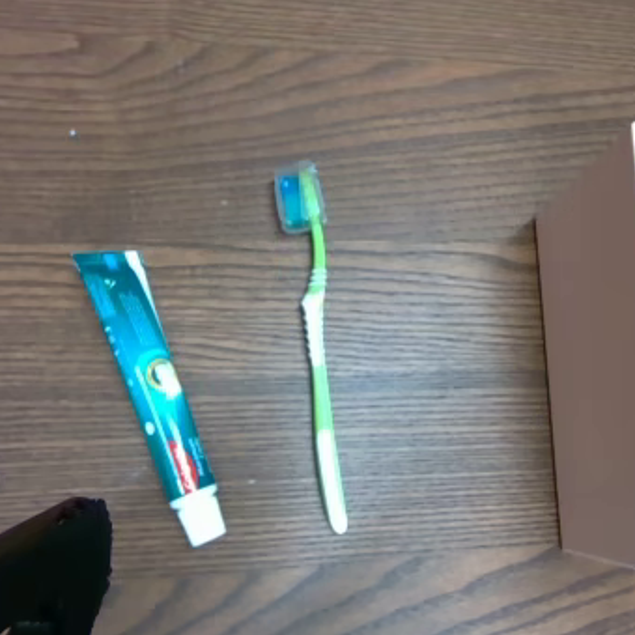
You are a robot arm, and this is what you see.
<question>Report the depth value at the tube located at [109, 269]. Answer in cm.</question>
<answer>about 28.4 centimetres</answer>
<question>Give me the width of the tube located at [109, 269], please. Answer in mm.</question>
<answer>about 21 millimetres</answer>
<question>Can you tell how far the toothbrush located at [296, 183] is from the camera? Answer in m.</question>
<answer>about 0.317 metres</answer>
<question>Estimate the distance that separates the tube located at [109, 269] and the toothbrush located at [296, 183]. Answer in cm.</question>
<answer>about 10.1 centimetres</answer>
